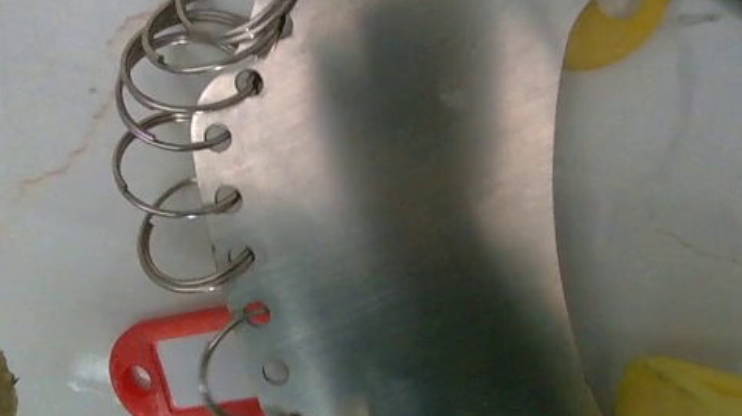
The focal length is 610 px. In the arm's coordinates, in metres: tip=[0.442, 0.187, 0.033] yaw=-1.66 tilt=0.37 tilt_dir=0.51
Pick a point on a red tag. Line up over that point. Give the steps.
Red tag: pixel (143, 388)
Spot straight below the gripper: (325, 350)
Gap right in the picture ≈ -0.038 m
Gap up in the picture ≈ -0.016 m
Picture right, in the arm's axes = (cos(yaw), sin(yaw)) = (cos(-1.66), sin(-1.66)) = (-0.089, -0.996)
Picture up, in the arm's axes = (-sin(yaw), cos(yaw)) = (0.996, -0.089)
Move = gap right * picture right + gap up * picture up = -0.038 * (-0.089, -0.996) + (-0.016) * (0.996, -0.089) = (-0.013, 0.039) m
New position = tip + move = (0.442, 0.187) + (-0.013, 0.039) = (0.429, 0.226) m
Distance to move = sqrt((-0.013)^2 + 0.039^2) = 0.041 m
Lined up already (within 0.02 m)? 0.041 >= 0.02, so no
